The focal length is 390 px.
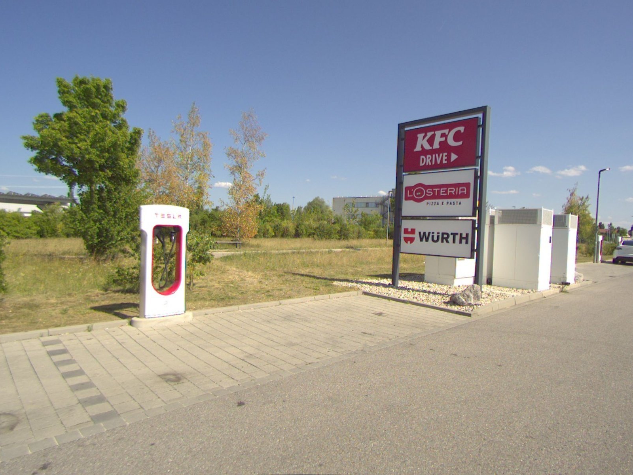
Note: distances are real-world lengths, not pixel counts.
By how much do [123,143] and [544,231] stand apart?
13033 mm

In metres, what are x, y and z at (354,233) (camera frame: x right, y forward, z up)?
(4.40, 45.30, 0.43)

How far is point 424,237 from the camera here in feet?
33.4

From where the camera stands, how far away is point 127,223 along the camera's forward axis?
11.6 metres

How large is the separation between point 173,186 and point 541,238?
1893cm

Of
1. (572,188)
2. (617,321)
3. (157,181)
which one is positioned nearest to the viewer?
(617,321)

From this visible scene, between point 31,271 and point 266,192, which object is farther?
point 266,192

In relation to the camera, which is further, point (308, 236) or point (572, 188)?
point (572, 188)

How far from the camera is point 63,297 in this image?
744 cm

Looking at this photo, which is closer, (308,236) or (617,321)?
(617,321)

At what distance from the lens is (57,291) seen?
770cm

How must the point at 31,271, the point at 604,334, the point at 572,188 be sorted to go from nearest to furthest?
the point at 604,334
the point at 31,271
the point at 572,188

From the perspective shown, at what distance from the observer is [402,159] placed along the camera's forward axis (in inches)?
416

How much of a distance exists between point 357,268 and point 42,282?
996cm

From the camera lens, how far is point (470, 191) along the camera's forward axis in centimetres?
931

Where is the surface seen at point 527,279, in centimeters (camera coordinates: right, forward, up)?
(598, 1120, -114)

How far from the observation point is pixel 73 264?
10.3 meters

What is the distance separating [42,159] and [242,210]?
17.0 metres

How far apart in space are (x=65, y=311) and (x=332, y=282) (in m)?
6.35

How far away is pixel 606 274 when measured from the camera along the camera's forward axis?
17.6 meters

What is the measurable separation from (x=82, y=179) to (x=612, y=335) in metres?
12.3

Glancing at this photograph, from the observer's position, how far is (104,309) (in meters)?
6.83

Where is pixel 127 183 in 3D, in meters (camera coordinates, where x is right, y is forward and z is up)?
(-5.88, 12.01, 1.61)
